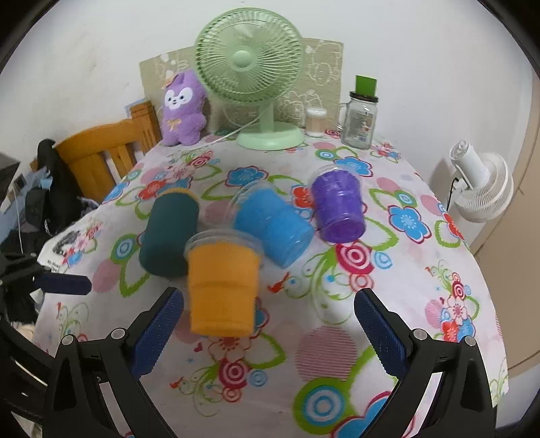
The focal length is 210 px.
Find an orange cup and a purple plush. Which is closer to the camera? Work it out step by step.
Orange cup: pixel (223, 259), depth ≈ 16.3 cm
Purple plush: pixel (182, 122), depth ≈ 46.3 cm
Comparison: 16.3 < 46.3
Closer to the camera: orange cup
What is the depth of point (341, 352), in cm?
16.2
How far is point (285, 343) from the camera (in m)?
0.173
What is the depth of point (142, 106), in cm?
46.0
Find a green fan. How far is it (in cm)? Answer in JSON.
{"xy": [239, 72], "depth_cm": 29.6}
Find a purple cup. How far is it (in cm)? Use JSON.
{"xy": [336, 193], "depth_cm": 23.2}
